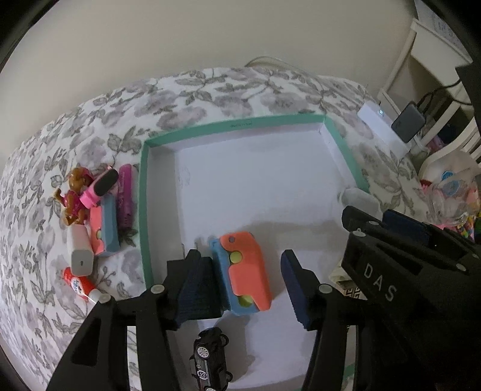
Input: Which statement about distance from the camera is true: the purple tube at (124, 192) is nearer or the black toy car is nearer?
Output: the black toy car is nearer
Input: Suppose a sheet of paper hides the photo's left half. Would most of the purple tube be hidden?
Output: yes
Input: Picture a shutter sliding down over the image from the top. Which gets covered first: the black toy car or the orange-and-blue toy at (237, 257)?
Output: the orange-and-blue toy
Input: Which side border of the image, left or right, has less space between it and the purple tube?
Output: left
